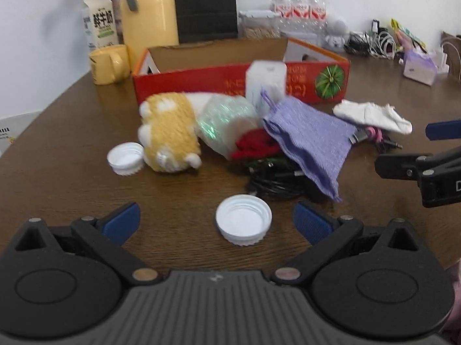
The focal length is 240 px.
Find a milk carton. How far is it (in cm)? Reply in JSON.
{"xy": [99, 21], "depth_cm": 54.1}
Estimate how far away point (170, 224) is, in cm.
18.9
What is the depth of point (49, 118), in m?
0.39
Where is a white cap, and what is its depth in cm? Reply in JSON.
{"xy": [243, 219], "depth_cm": 17.2}
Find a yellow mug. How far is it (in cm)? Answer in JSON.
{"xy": [109, 63], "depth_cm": 48.4}
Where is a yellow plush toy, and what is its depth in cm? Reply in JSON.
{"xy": [168, 134], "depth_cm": 21.6}
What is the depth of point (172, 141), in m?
0.21
